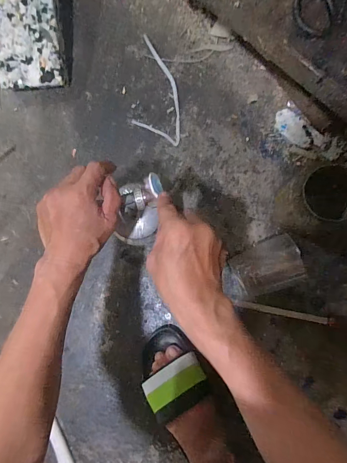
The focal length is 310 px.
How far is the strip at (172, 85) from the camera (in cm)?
59.4
